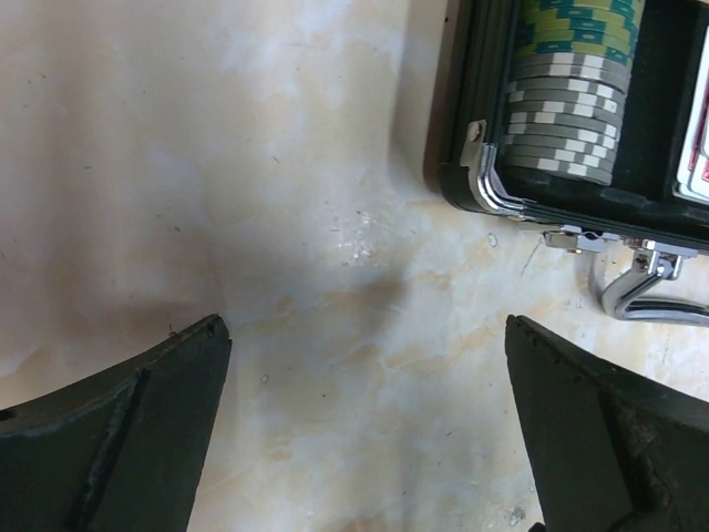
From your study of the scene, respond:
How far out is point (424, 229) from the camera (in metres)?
0.178

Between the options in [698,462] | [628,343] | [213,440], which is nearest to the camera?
[698,462]

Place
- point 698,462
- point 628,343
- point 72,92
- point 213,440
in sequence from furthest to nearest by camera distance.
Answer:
point 628,343, point 213,440, point 72,92, point 698,462

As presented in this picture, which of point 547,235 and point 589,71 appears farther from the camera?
point 547,235

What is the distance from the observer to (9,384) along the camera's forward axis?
13.4 cm

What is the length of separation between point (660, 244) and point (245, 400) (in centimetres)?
16.3

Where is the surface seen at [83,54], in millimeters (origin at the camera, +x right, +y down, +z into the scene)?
(-74, -57, 131)

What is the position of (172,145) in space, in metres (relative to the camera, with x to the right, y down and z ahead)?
(-0.054, -0.035, 0.142)

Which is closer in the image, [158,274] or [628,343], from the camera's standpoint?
[158,274]

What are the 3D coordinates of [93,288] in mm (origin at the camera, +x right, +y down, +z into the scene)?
(-75, 7, 139)

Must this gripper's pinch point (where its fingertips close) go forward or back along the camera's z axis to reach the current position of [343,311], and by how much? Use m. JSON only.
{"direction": "forward", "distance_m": 0.021}

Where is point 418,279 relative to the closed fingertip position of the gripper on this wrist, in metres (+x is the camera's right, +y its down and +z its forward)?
(0.020, -0.014, 0.031)

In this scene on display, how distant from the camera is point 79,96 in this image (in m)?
0.131

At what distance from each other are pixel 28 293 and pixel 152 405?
2.55 inches

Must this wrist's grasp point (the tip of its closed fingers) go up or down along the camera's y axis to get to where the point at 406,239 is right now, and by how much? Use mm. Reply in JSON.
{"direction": "up", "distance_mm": 29}

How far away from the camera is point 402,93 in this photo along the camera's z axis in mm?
167

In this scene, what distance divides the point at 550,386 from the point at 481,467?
0.361 feet

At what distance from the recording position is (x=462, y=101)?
0.514ft

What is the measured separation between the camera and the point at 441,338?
7.37 inches

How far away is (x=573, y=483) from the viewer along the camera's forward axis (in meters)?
0.099

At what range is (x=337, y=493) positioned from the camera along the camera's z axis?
179mm

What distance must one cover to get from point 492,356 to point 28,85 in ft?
0.596

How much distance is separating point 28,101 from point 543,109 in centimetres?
14.5

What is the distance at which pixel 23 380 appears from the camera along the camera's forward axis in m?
0.136

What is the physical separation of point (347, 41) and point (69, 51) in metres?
0.081

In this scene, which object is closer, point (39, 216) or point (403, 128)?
point (39, 216)

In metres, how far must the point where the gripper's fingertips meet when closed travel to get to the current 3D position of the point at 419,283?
0.040
